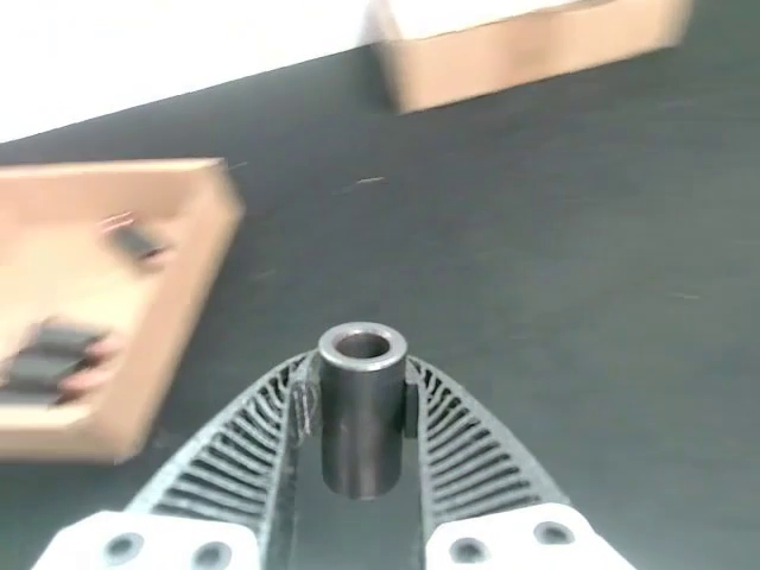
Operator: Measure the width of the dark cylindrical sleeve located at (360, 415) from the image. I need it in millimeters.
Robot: 19 mm
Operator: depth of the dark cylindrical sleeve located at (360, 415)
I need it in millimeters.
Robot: 119 mm
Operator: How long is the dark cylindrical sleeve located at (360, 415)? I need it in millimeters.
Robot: 42 mm
